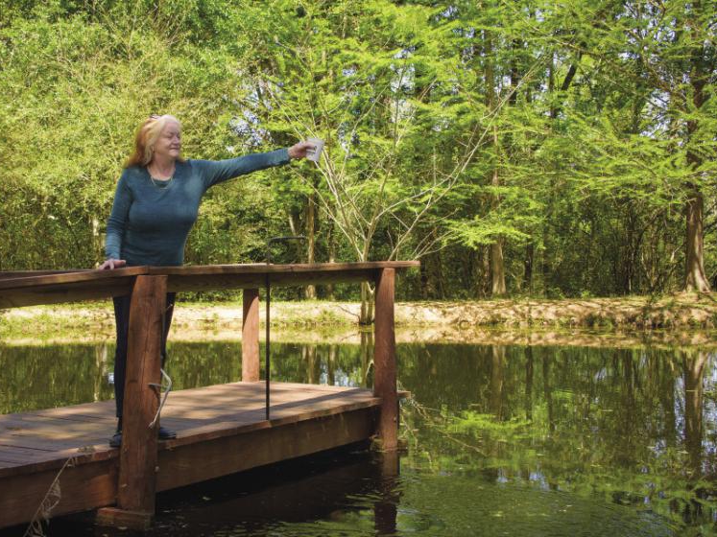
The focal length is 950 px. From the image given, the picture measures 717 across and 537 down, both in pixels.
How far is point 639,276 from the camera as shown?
24.4 meters

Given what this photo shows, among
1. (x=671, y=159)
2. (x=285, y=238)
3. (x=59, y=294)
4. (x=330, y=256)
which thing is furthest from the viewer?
(x=330, y=256)

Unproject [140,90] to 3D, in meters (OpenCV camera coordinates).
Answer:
(-4.60, -3.76, 20.15)

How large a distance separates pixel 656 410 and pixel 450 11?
49.8ft

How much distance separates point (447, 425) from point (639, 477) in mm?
2142

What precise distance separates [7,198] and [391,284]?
51.4 ft

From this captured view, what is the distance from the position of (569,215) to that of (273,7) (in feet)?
31.5

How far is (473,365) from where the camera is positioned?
12234 millimetres

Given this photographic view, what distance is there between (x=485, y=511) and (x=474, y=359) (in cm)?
831

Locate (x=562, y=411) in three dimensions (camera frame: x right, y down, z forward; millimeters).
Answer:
(1803, 1265, 8396)

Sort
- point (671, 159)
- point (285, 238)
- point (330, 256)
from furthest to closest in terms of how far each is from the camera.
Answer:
point (330, 256), point (671, 159), point (285, 238)

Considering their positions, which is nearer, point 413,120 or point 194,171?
point 194,171

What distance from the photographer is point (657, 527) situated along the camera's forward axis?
457cm

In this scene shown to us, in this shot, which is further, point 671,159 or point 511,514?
point 671,159

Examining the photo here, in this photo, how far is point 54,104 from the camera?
65.4 ft

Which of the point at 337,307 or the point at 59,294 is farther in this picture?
the point at 337,307

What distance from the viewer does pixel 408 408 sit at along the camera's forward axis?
8654 mm

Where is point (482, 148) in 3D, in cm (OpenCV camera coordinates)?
(280, -272, 2155)

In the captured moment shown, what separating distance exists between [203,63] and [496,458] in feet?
55.9

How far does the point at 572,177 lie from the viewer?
62.0 feet

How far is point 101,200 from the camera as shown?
1950cm

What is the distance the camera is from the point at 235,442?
17.5 ft

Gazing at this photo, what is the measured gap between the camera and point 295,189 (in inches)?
825
